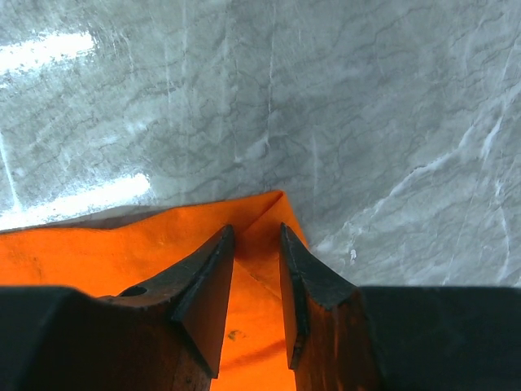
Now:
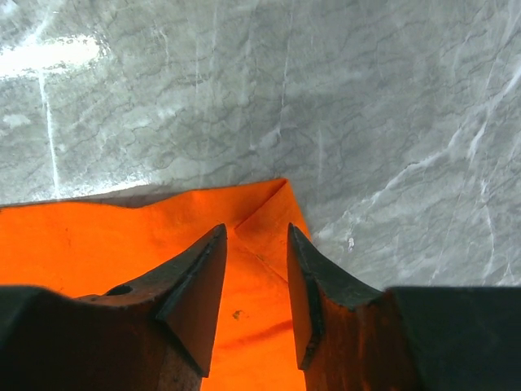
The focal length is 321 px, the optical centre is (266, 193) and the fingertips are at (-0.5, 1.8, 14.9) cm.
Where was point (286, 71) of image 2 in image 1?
[271, 72]
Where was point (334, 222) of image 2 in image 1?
[334, 234]
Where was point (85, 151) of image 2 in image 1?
[47, 174]
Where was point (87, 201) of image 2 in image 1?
[55, 227]
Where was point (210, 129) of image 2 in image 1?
[188, 143]
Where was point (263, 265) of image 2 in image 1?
[258, 285]
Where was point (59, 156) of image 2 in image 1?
[18, 182]
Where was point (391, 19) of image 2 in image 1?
[392, 5]
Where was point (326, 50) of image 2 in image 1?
[316, 45]
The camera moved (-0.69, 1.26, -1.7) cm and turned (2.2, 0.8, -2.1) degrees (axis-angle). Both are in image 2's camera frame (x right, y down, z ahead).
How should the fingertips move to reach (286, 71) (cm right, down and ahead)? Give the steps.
In image 1: (271, 72)
Lens distortion: small
Without the rotation = (271, 72) rotated by (-2.2, -0.8, 2.1) degrees = (271, 86)
Shift in x = 271 - 286 = -15 px
Pixels from centre = 271 - 266 = 5 px
Depth = (focal length × move right - pixels from centre × move ahead) / shift = (321 × (-0.69) - 5 × (-1.7)) / (-15) = (-221.49 - (-8.5)) / (-15) = -212.99 / (-15) = 14.2 cm
Right of the camera = (x - centre x) × depth / focal length = (286 - 266) × 14.2 / 321 = 0.9 cm
Down from the camera = (y - centre y) × depth / focal length = (71 - 193) × 14.2 / 321 = -5.4 cm
From the fingertips = (right, down, depth) - fingertips = (0.9, -5.4, 14.2) - (-0.5, 1.8, 14.9) = (1.4, -7.2, -0.7) cm
Between the fingers? no
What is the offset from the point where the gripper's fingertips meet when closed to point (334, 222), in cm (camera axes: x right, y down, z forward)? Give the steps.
In image 1: (334, 234)
Lens distortion: small
Without the rotation = (334, 234) rotated by (-2.2, -0.8, 2.1) degrees = (328, 249)
Shift in y = 249 - 222 = 27 px
Pixels from centre = 249 - 193 = 56 px
Depth = (focal length × move down - pixels from centre × move ahead) / shift = (321 × 1.26 - 56 × (-1.7)) / 27 = (404.46 - (-95.2)) / 27 = 499.66 / 27 = 18.5 cm
Right of the camera = (x - centre x) × depth / focal length = (334 - 266) × 18.5 / 321 = 3.9 cm
Down from the camera = (y - centre y) × depth / focal length = (222 - 193) × 18.5 / 321 = 1.7 cm
From the fingertips = (right, down, depth) - fingertips = (3.9, 1.7, 18.5) - (-0.5, 1.8, 14.9) = (4.4, -0.1, 3.6) cm
Between the fingers? no
